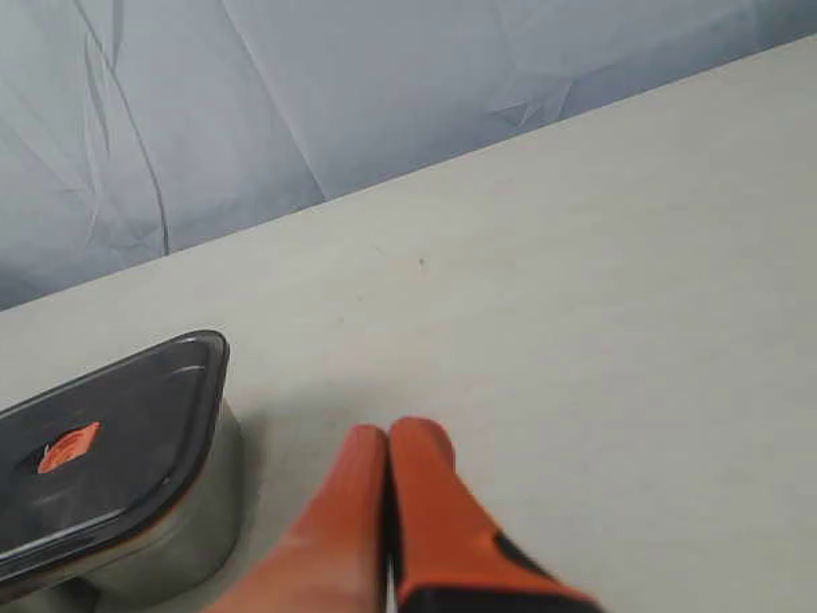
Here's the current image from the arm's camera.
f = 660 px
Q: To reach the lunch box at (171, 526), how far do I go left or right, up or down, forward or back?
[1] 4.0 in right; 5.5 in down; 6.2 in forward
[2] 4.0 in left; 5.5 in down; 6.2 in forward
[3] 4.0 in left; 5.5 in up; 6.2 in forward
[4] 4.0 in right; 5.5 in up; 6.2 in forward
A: 2
